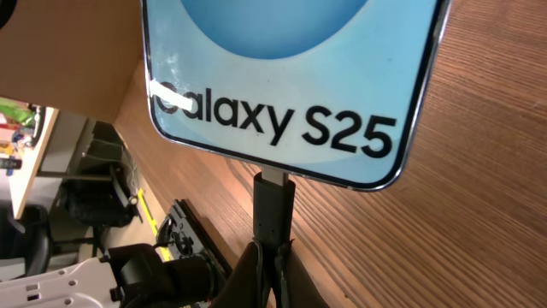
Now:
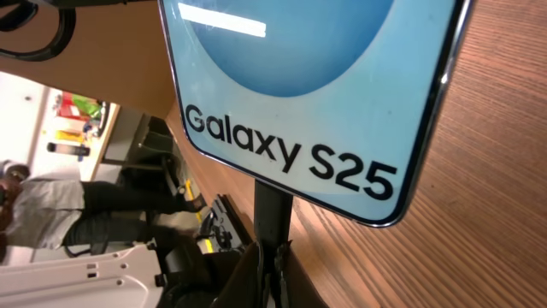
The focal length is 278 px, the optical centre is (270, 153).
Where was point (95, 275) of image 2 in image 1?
[37, 296]
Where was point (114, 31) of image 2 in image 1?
[49, 27]
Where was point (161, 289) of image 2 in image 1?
[118, 304]
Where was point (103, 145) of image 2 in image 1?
[39, 155]
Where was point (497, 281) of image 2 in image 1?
[443, 257]
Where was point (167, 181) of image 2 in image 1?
[117, 192]
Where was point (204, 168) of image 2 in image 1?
[159, 174]
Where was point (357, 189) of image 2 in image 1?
moved
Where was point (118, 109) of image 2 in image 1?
[56, 114]
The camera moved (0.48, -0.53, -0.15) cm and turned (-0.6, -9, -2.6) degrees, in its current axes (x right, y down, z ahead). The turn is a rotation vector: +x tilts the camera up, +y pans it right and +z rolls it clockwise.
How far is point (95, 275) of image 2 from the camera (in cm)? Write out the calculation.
Match in image 1: (37, 296)
Lens distortion: small
With the camera's turn undone = (37, 296) rotated by (0.6, 9, 2.6) degrees = (99, 269)
Parallax in y = 269 − 275 = -6 px, too small to triangulate
Estimated depth ≈ 27.6 cm
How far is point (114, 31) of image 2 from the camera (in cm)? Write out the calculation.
Match in image 1: (49, 27)
Lens distortion: small
With the camera's turn undone = (49, 27) rotated by (0.6, 9, 2.6) degrees = (117, 28)
Parallax in x = 117 − 114 = 3 px, too small to triangulate
Estimated depth ≈ 61.9 cm
